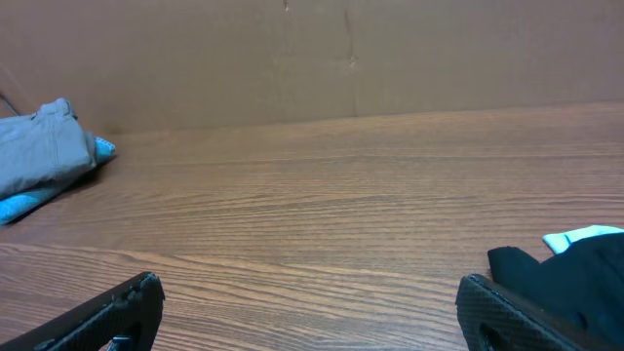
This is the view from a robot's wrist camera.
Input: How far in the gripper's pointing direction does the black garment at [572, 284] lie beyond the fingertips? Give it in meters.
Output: 0.111 meters
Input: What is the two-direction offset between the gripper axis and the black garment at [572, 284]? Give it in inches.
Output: 7.8 inches to the right, then 4.1 inches down
